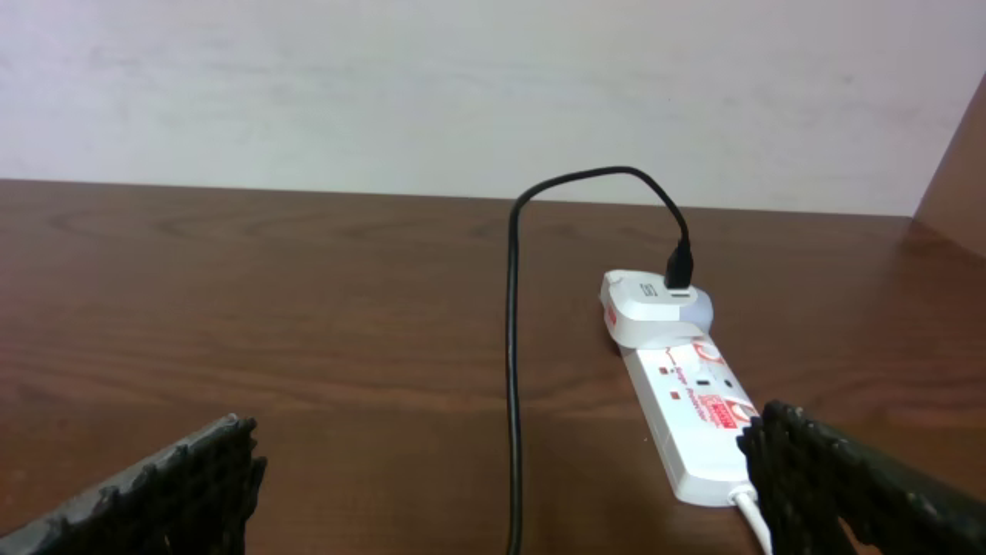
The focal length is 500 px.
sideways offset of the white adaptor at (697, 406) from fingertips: right 0.124 m
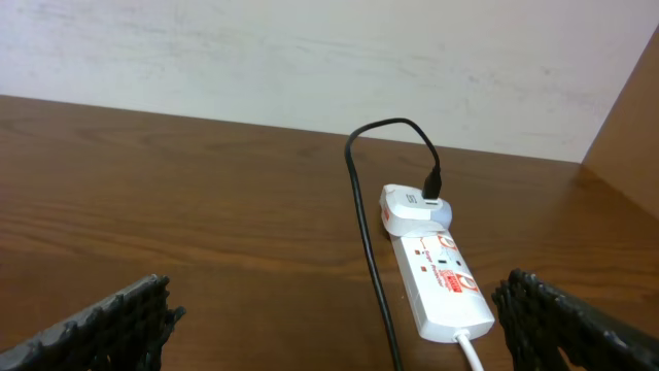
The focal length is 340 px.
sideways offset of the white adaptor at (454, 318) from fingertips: right 0.103 m
